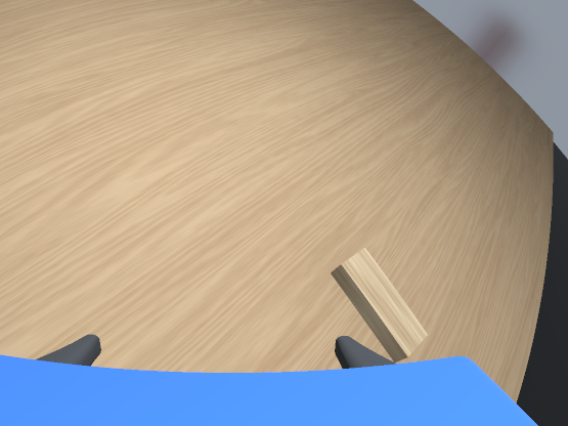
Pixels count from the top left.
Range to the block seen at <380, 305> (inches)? Roughly 13.1 in from the viewpoint.
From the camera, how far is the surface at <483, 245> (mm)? That's 494 mm.
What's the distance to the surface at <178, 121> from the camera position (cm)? Maybe 38.0 cm.
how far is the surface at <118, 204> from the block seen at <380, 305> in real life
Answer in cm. About 24.5 cm apart.
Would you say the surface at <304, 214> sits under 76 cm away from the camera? yep
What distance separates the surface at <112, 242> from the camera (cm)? Roughly 28.1 cm.
